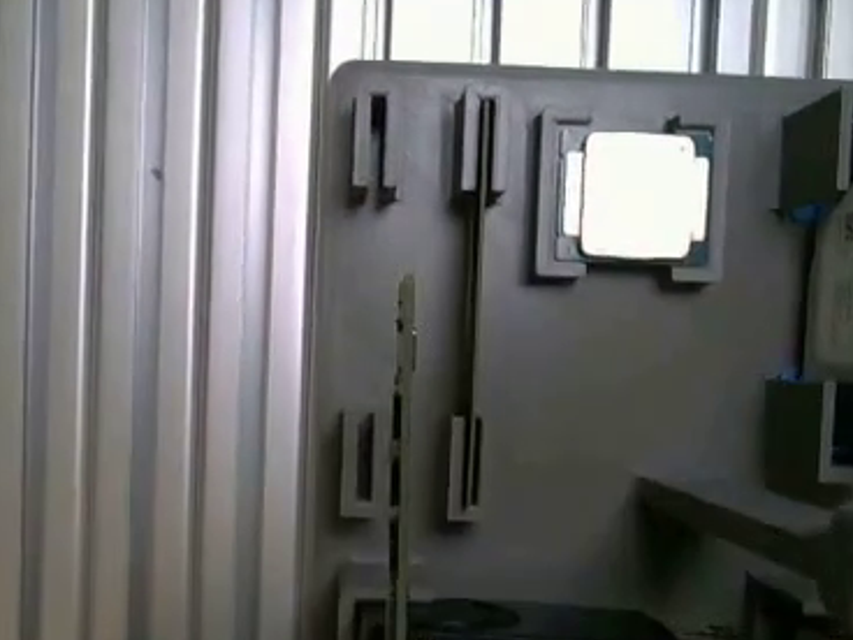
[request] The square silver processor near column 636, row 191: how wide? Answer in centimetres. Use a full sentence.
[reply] The span of the square silver processor near column 636, row 191 from edge to edge is 4.9 centimetres.
